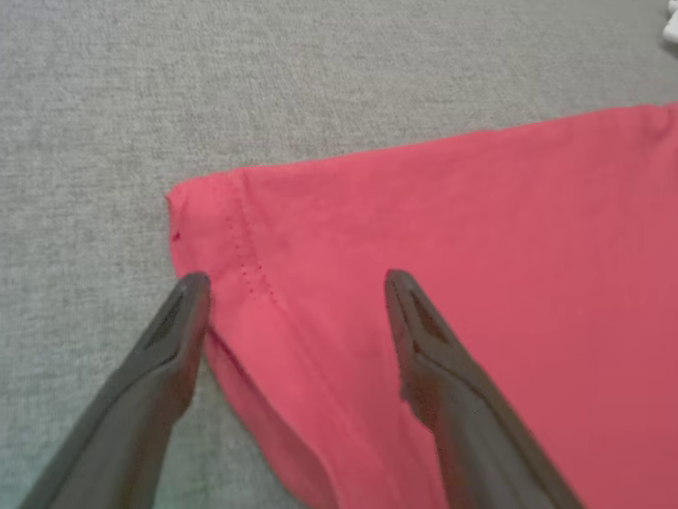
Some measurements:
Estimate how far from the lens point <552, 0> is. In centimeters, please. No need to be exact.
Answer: About 25 centimeters.
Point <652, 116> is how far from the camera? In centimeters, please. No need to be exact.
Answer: Depth: 20 centimeters.
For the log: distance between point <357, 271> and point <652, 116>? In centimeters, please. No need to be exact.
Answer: Approximately 16 centimeters.
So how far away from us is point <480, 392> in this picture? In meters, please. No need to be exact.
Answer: 0.08 meters from the camera.
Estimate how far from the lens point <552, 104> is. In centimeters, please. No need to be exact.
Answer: It's 19 centimeters away.
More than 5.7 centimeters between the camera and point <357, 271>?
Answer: Yes.
